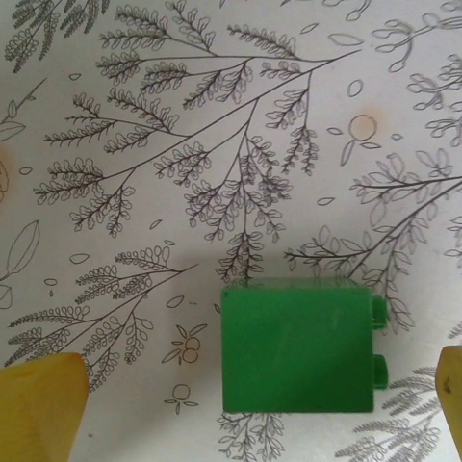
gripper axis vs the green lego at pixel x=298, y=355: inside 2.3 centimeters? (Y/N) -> Y
